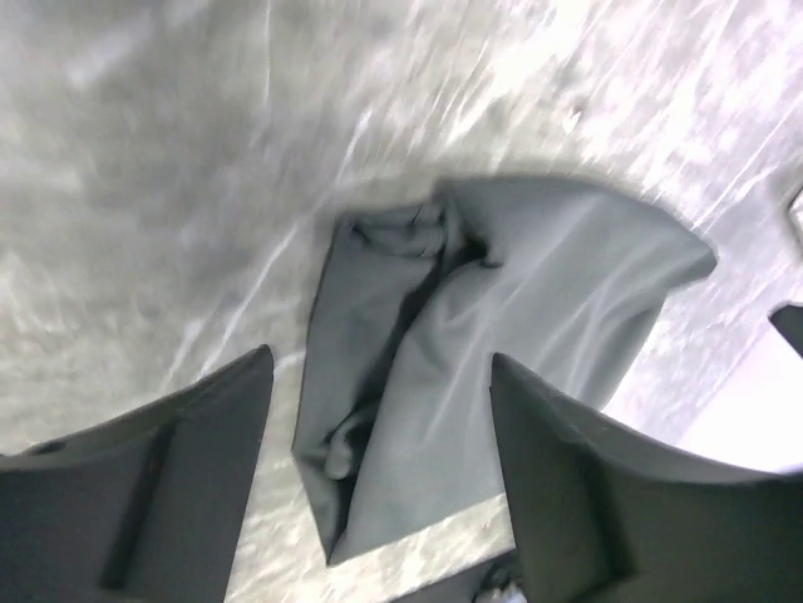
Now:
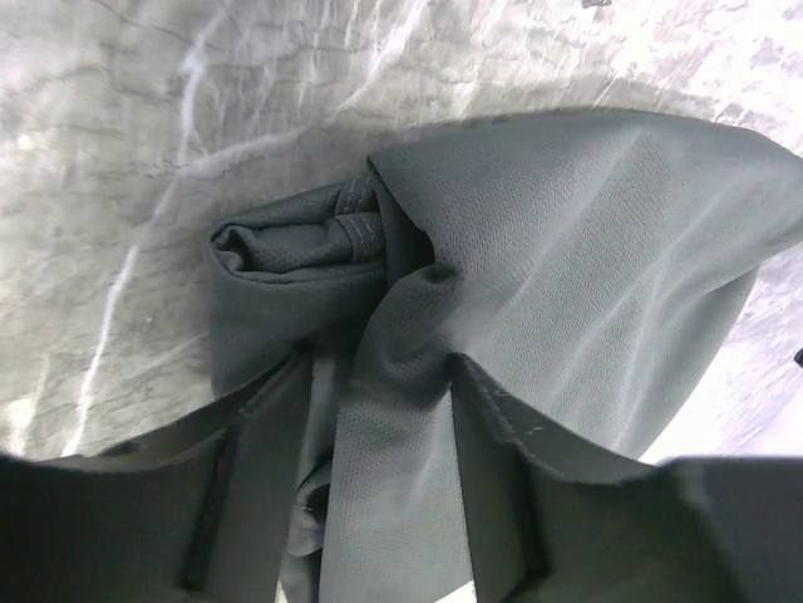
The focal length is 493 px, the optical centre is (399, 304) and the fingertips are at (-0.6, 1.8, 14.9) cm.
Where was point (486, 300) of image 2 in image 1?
[499, 293]
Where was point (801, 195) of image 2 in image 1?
[688, 254]
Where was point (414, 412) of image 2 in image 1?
[443, 366]
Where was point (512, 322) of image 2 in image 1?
[510, 312]
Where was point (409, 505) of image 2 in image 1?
[425, 439]
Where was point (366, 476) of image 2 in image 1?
[402, 414]
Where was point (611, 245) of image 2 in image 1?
[574, 270]
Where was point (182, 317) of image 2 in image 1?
[305, 278]
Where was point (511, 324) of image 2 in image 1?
[509, 314]
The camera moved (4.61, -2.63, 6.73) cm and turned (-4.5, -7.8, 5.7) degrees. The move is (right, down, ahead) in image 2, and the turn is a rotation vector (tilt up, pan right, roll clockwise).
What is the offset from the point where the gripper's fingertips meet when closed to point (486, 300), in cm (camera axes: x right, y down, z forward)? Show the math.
In image 1: (499, 293)
Lens distortion: small
Without the rotation = (499, 293) rotated by (4.5, 7.8, -5.7) degrees = (568, 239)
Parallax in x = 568 - 486 = 82 px
Pixels from centre = 568 - 399 = 169 px
Depth = (focal length * move right - pixels from centre * move ahead) / parallax = (493 * 4.61 - 169 * 6.73) / 82 = (2272.73 - 1137.37) / 82 = 1135.36 / 82 = 13.8 cm
Right of the camera = (x - centre x) * depth / focal length = (486 - 399) * 13.8 / 493 = 2.4 cm
Down from the camera = (y - centre y) * depth / focal length = (300 - 304) * 13.8 / 493 = -0.1 cm
From the fingertips = (right, down, depth) - fingertips = (2.4, -0.1, 13.8) - (-0.6, 1.8, 14.9) = (3.0, -1.9, -1.1) cm
If I closed now, would that point be between the fingertips? no
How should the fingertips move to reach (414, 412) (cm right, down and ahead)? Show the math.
In image 1: (443, 366)
Lens distortion: small
Without the rotation = (443, 366) rotated by (4.5, 7.8, -5.7) degrees = (515, 320)
Parallax in x = 515 - 414 = 101 px
Pixels from centre = 515 - 399 = 116 px
Depth = (focal length * move right - pixels from centre * move ahead) / parallax = (493 * 4.61 - 116 * 6.73) / 101 = (2272.73 - 780.68) / 101 = 1492.05 / 101 = 14.8 cm
Right of the camera = (x - centre x) * depth / focal length = (414 - 399) * 14.8 / 493 = 0.5 cm
Down from the camera = (y - centre y) * depth / focal length = (412 - 304) * 14.8 / 493 = 3.2 cm
From the fingertips = (right, down, depth) - fingertips = (0.5, 3.2, 14.8) - (-0.6, 1.8, 14.9) = (1.1, 1.4, -0.1) cm
If I closed now, would that point be between the fingertips? yes
